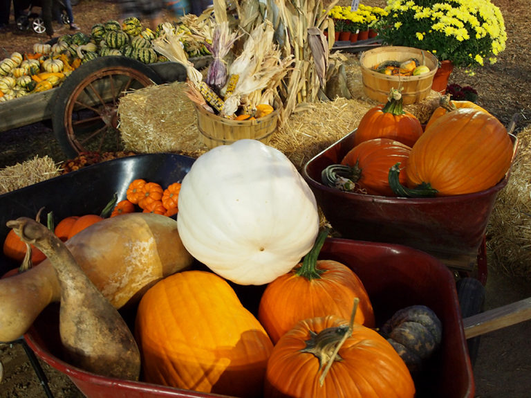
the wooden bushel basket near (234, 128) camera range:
2.78 metres.
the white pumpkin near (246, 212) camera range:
1.47 metres.
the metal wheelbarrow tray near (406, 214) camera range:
1.80 metres.
